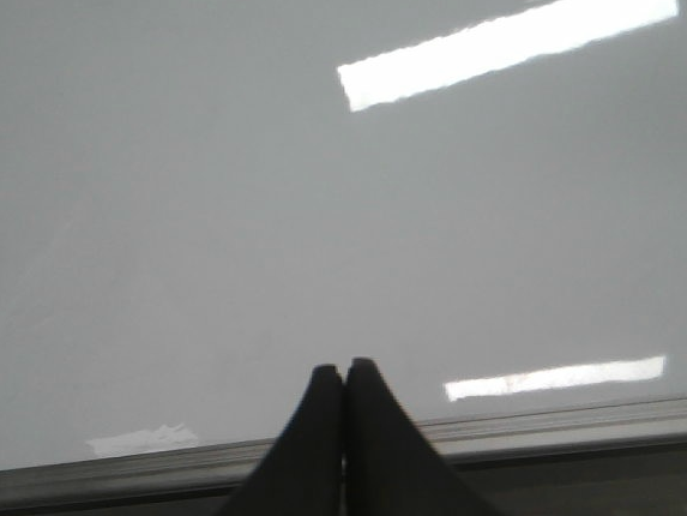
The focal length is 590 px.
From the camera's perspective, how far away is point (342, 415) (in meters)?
0.093

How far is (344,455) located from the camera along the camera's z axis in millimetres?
94

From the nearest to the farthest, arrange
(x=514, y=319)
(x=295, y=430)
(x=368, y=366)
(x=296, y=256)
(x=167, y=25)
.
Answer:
(x=295, y=430)
(x=368, y=366)
(x=514, y=319)
(x=296, y=256)
(x=167, y=25)

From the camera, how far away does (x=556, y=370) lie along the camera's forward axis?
0.947 feet

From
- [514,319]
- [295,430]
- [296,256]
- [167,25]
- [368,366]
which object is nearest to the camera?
[295,430]

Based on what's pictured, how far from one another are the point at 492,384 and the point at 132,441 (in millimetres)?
202

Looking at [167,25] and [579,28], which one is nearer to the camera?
[579,28]

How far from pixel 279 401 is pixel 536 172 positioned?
18.3 cm

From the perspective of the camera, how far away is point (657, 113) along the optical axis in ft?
0.982

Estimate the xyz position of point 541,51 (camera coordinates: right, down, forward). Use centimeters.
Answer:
(10.8, -11.3, 32.0)

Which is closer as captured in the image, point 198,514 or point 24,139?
point 198,514

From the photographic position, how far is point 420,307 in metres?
0.310

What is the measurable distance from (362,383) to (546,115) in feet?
0.835

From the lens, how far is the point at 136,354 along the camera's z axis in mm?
347

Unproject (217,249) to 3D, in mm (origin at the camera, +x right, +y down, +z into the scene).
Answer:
(-74, -5, 347)

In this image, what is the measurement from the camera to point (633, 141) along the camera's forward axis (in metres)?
0.300

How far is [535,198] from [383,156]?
8.6 centimetres

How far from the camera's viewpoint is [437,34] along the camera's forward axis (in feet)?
1.109

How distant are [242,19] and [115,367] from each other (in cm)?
23.0

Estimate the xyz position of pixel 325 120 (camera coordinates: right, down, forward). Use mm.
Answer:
(-11, -81, 346)

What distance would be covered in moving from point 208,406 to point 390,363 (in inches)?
4.15

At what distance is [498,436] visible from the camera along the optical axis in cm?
28.7
